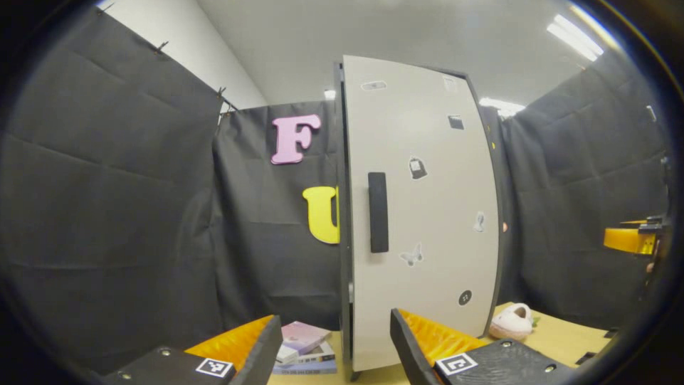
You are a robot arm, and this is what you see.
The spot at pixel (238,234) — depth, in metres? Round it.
It's 0.73 metres away.

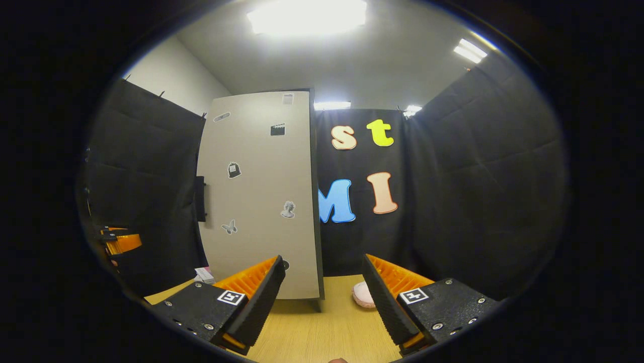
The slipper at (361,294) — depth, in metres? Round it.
It's 0.45 metres away.

